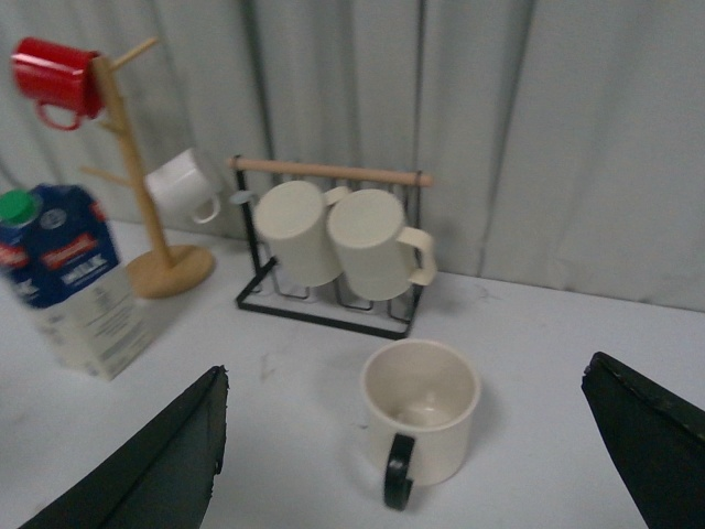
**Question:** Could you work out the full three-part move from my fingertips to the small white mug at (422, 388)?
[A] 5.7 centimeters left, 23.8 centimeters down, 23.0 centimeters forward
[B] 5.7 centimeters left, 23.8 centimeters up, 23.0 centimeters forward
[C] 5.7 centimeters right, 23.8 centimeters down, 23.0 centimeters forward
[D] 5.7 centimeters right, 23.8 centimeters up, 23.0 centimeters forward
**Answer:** [C]

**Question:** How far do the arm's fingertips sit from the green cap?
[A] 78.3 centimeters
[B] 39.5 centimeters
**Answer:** [B]

